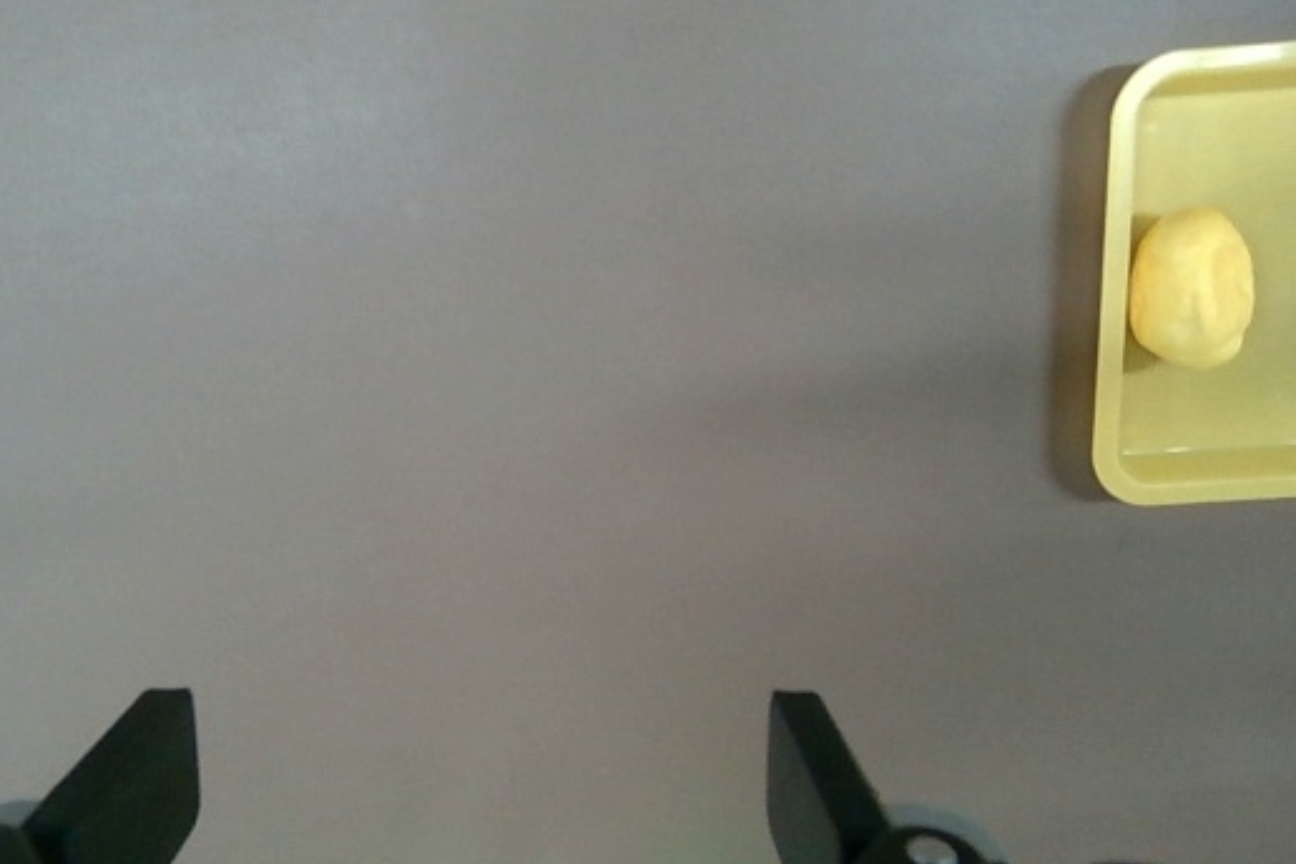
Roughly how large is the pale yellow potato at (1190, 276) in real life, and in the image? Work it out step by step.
True span ≈ 8.8 cm
Edges: (1190, 209), (1190, 367)
Span in the image = 367 - 209 = 158 px
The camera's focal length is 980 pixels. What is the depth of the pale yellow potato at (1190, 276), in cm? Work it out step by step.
Distance from the camera = focal length * true span / span in the image = 980 * 8.8 / 158 = 54.6 cm
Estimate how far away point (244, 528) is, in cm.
63.0
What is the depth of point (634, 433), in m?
0.605
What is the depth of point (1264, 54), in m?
0.525
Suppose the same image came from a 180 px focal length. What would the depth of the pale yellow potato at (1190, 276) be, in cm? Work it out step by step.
Distance from the camera = focal length * true span / span in the image = 180 * 8.8 / 158 = 10.0 cm
